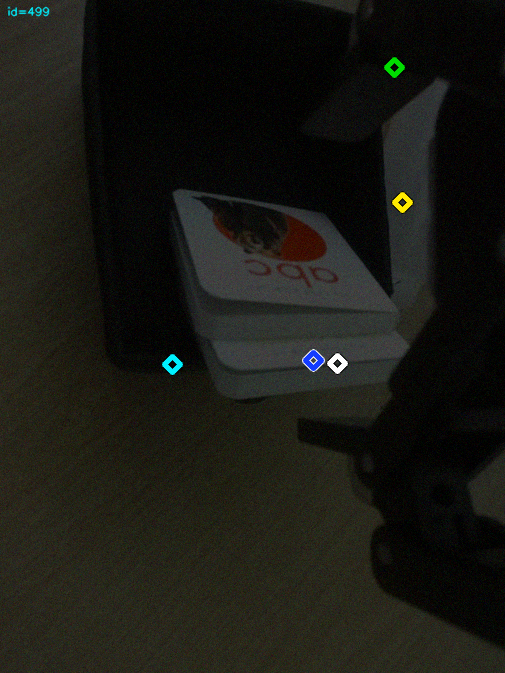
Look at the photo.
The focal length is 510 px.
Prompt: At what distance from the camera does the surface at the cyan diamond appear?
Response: about 242 mm

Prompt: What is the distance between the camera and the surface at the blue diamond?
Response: about 209 mm

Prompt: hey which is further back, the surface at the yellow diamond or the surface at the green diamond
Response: the surface at the yellow diamond

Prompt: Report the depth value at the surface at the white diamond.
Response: about 211 mm

